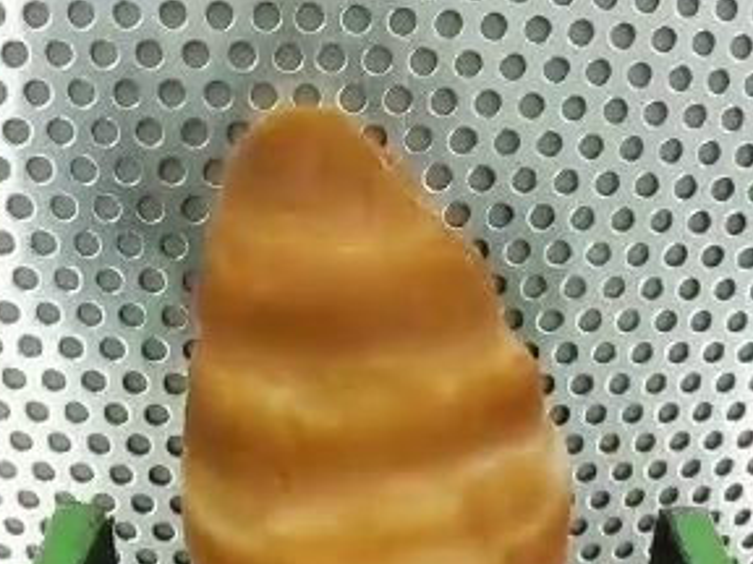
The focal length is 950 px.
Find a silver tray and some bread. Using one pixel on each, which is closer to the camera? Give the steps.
Silver tray: at (741, 19), depth ≈ 16.7 cm
Bread: at (375, 479), depth ≈ 14.2 cm
Compare the depths: 14.2 < 16.7
Closer: bread
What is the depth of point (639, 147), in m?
0.175
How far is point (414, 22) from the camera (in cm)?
16.3
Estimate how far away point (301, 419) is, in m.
0.141
